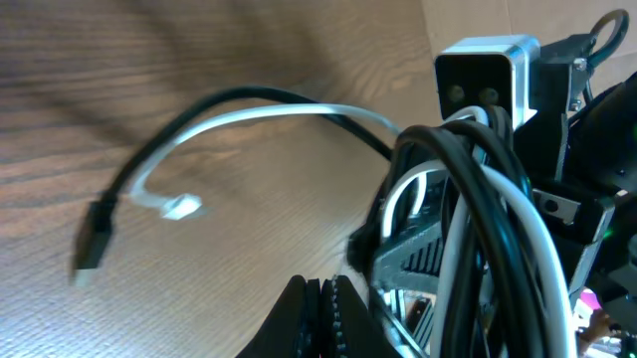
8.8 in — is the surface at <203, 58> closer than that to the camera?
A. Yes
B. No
B. No
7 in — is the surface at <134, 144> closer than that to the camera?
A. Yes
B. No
B. No
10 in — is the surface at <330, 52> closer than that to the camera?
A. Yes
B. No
B. No
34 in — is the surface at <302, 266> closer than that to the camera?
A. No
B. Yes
B. Yes
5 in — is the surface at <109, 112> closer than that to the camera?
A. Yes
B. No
B. No
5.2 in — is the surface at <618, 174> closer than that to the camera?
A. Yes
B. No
B. No
